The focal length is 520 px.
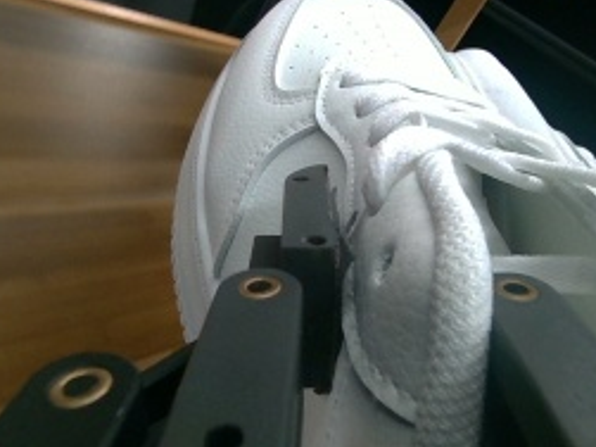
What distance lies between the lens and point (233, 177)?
0.491ft

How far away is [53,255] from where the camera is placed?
0.435m

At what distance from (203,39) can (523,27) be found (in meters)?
1.000

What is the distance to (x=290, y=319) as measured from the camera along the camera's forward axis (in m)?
0.070

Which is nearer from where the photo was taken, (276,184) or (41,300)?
(276,184)

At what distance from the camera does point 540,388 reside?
0.187 ft

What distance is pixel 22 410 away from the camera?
0.058 metres

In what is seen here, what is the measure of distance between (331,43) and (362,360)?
0.120 metres

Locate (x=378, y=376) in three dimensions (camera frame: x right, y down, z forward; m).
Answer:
(0.013, 0.025, 0.082)

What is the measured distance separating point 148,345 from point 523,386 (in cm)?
38.5

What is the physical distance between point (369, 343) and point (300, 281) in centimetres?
1.5

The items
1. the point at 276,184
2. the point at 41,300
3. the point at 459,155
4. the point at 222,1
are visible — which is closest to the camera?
the point at 459,155

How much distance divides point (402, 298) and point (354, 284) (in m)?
0.013

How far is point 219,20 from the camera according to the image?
166.1 centimetres

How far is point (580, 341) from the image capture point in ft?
0.209

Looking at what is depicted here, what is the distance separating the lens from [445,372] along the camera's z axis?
0.071 metres

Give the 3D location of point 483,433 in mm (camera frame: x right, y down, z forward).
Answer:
(26, 29, 71)

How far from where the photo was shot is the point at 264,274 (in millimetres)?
80

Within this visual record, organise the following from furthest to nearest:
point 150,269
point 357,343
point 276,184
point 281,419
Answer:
point 150,269 → point 276,184 → point 357,343 → point 281,419

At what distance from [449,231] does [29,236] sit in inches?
17.19

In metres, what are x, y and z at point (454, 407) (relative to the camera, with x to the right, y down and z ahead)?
(0.022, 0.025, 0.070)

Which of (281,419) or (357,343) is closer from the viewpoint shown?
(281,419)

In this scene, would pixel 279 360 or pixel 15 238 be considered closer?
pixel 279 360
